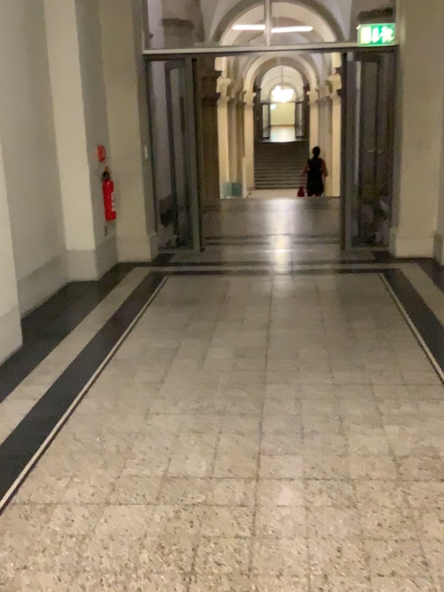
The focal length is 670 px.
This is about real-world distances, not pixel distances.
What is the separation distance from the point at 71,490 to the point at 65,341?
191 centimetres

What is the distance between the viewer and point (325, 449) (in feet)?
10.1

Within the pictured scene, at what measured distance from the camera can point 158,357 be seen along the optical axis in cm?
428

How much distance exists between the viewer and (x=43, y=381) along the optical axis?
13.0 feet

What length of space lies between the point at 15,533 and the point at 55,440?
715 millimetres

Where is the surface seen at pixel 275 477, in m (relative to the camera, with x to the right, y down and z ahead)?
(0.23, 0.77, 2.86)

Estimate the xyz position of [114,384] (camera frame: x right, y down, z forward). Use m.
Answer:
(-0.61, 0.51, 3.87)

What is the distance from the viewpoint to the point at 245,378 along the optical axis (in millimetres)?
3902

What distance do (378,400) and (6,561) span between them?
1979 mm

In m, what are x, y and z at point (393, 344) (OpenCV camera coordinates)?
(1.11, 0.31, 4.32)

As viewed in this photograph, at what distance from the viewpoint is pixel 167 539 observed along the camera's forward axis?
98.0 inches

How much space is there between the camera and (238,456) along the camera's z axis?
10.0 feet

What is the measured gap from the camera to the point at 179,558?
93.9 inches

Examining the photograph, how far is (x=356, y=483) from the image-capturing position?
2.79 metres

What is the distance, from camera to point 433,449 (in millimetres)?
3020
